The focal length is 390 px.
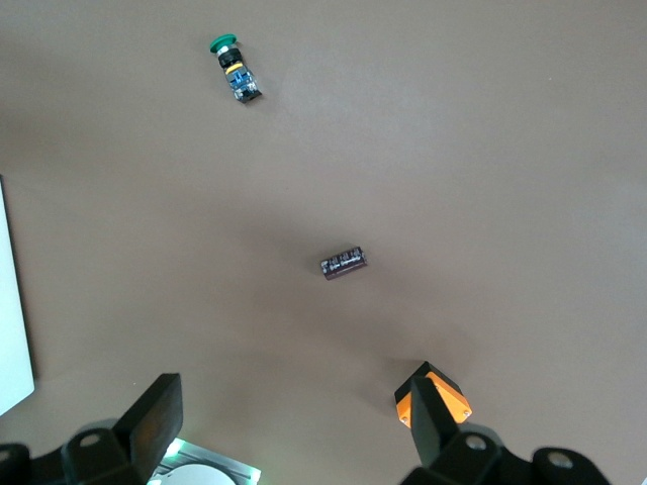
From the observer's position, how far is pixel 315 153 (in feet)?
1.79

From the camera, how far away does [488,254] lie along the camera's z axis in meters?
0.56

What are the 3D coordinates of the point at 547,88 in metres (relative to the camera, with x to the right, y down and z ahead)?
(0.293, -0.206, 0.513)

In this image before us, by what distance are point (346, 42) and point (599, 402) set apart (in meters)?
0.66

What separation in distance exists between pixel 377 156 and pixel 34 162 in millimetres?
498

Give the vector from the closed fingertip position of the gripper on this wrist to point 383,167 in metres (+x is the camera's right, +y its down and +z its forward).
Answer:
(0.091, -0.167, 0.381)

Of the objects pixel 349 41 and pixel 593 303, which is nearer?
pixel 349 41

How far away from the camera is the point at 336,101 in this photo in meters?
0.53

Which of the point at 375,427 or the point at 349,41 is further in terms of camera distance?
the point at 375,427

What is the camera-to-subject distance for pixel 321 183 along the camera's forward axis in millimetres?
554

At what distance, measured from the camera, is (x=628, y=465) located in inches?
24.63

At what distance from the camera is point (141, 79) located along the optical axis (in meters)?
0.54

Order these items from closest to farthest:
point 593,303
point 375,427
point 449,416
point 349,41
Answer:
point 449,416, point 349,41, point 593,303, point 375,427

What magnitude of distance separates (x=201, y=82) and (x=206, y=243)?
225mm

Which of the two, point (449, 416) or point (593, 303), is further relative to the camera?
point (593, 303)

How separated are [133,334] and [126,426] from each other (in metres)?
0.57

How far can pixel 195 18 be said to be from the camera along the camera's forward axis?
51.5cm

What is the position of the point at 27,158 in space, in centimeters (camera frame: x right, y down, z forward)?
(-43.6, -12.6, 56.6)

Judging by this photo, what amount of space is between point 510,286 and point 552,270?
2.51 inches

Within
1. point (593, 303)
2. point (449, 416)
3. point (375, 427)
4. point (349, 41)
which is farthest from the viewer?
point (375, 427)

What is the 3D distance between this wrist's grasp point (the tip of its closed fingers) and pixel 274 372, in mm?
485

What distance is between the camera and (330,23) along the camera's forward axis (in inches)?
20.02

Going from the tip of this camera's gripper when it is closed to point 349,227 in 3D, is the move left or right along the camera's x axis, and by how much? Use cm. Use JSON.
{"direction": "right", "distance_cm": 4.4}

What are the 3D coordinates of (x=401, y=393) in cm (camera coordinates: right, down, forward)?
(11.7, 23.1, 60.3)

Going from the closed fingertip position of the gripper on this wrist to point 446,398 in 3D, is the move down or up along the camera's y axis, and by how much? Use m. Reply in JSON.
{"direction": "down", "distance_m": 0.156}

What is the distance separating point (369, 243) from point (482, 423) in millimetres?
350

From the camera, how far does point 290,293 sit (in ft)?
1.94
